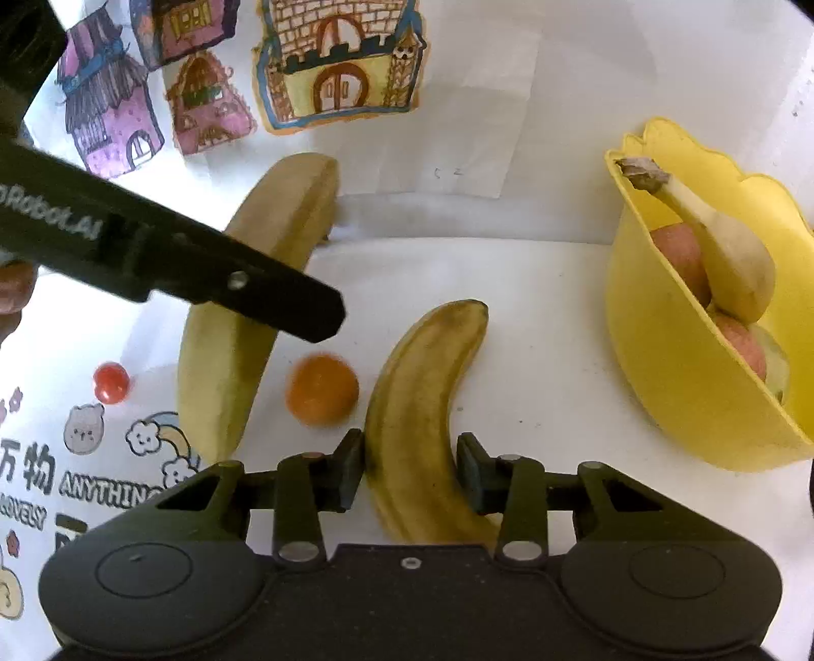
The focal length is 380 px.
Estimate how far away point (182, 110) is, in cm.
14.3
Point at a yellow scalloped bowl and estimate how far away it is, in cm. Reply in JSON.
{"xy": [677, 366], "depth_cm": 12.3}
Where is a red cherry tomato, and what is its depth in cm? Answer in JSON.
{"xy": [111, 383], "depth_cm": 16.2}
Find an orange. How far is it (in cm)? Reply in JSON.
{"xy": [322, 389], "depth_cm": 16.0}
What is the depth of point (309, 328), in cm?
11.0
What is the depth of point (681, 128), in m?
0.165
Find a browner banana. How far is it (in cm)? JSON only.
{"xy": [417, 407], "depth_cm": 13.1}
